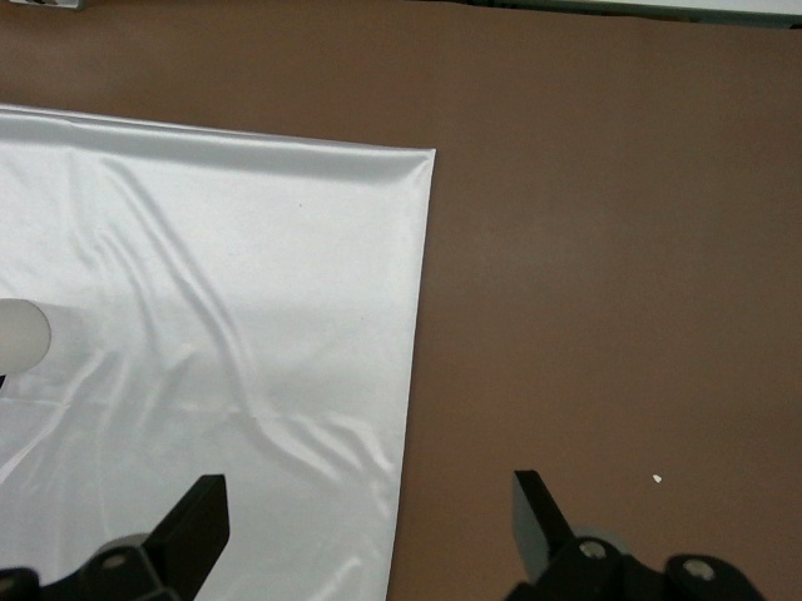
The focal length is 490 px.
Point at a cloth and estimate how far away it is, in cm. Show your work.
Pixel: (223, 278)
Edge pixels: (52, 347), (408, 384)
Size in pixels = sqrt((408 - 52)^2 + (384 - 347)^2) = 358 px
True size ≈ 43.4 cm
Depth = focal length * true size / size in pixels = 490 * 43.4 / 358 = 59.4 cm
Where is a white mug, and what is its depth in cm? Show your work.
Pixel: (23, 322)
Edge pixels: (25, 301), (25, 368)
Size in pixels = 368 - 301 = 67 px
True size ≈ 8.2 cm
Depth = focal length * true size / size in pixels = 490 * 8.2 / 67 = 60.0 cm
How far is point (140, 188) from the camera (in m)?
0.568
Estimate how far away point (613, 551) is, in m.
0.103
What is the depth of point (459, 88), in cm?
55.5
